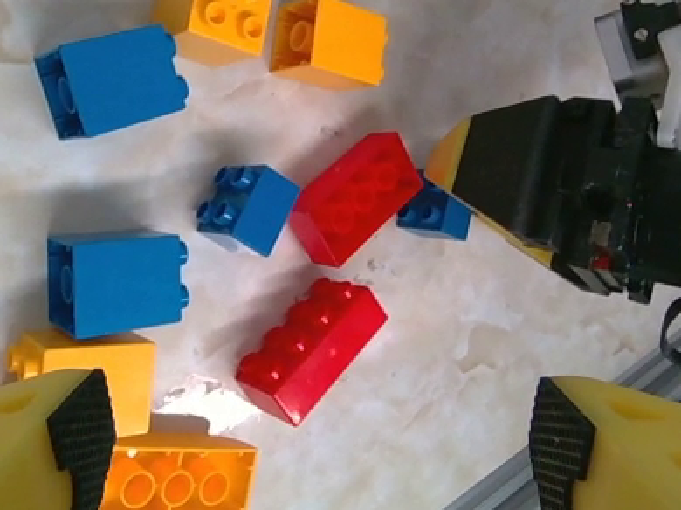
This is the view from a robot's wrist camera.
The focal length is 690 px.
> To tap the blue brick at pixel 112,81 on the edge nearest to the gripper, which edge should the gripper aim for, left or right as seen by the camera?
Right
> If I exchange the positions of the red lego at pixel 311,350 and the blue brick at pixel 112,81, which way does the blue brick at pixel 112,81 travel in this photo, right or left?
Right
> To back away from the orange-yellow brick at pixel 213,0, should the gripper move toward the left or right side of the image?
Right
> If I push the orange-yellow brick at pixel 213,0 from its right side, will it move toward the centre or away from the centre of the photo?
Away from the centre
